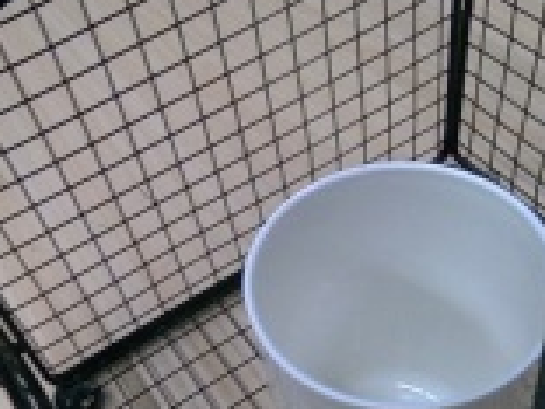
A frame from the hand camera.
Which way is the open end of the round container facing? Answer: Upward
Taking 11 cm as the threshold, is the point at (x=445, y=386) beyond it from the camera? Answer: yep
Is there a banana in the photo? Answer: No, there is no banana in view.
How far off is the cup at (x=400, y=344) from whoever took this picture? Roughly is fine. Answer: 26 cm
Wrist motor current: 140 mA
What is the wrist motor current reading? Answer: The wrist motor current is 140 mA.
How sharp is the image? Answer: Blurry and low in detail
